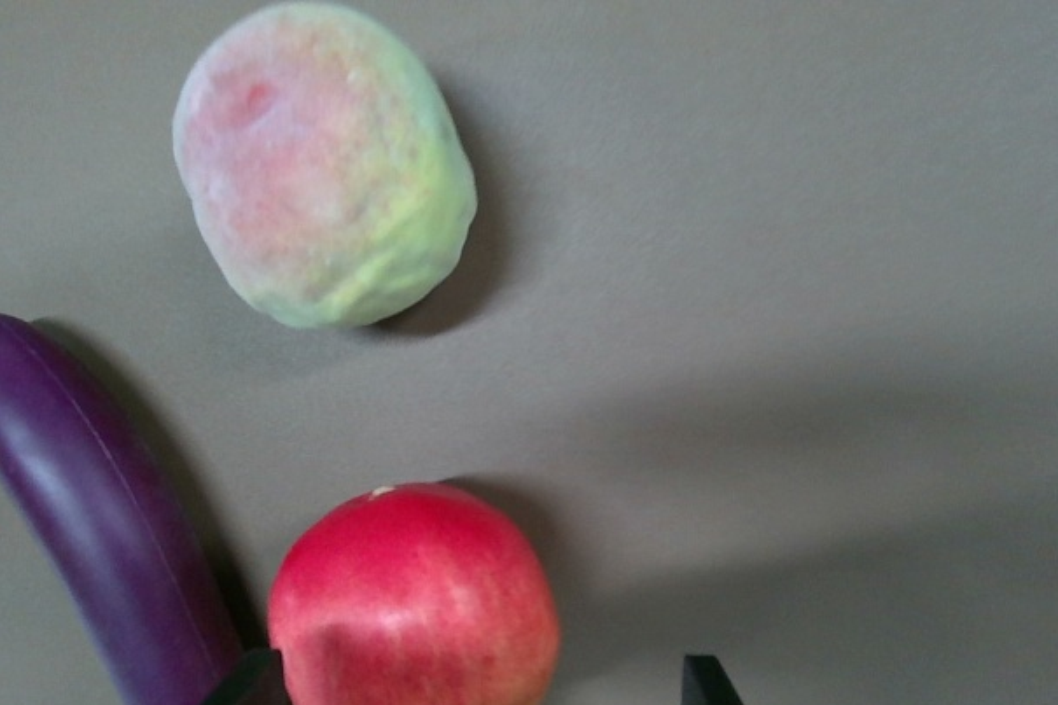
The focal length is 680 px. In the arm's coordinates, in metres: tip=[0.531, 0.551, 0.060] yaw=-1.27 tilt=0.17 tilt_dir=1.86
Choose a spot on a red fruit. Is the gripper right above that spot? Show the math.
Red fruit: at (415, 630)
Spot straight below the gripper: (489, 668)
Error right in the picture ≈ -0.015 m
Error up in the picture ≈ 0.014 m
Picture right, in the arm's axes = (cos(yaw), sin(yaw)) = (cos(-1.27), sin(-1.27)) = (0.296, -0.955)
Picture up, in the arm's axes = (-sin(yaw), cos(yaw)) = (0.955, 0.296)
Move = error right × picture right + error up × picture up = -0.015 × (0.296, -0.955) + 0.014 × (0.955, 0.296) = (0.009, 0.018) m
Target = tip + move = (0.531, 0.551) + (0.009, 0.018) = (0.540, 0.569) m
Length of the move = √(0.009² + 0.018²) = 0.02012 m
Lined up (within 0.02 m)? 0.02012 ≥ 0.02, so no
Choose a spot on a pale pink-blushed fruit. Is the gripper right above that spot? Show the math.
Pale pink-blushed fruit: at (322, 161)
Spot straight below the gripper: (489, 668)
Error right in the picture ≈ -0.032 m
Error up in the picture ≈ 0.119 m
Picture right, in the arm's axes = (cos(yaw), sin(yaw)) = (cos(-1.27), sin(-1.27)) = (0.296, -0.955)
Picture up, in the arm's axes = (-sin(yaw), cos(yaw)) = (0.955, 0.296)
Move = error right × picture right + error up × picture up = -0.032 × (0.296, -0.955) + 0.119 × (0.955, 0.296) = (0.104, 0.066) m
Target = tip + move = (0.531, 0.551) + (0.104, 0.066) = (0.635, 0.617) m
Length of the move = √(0.104² + 0.066²) = 0.123 m
Lined up (within 0.02 m)? 0.123 ≥ 0.02, so no
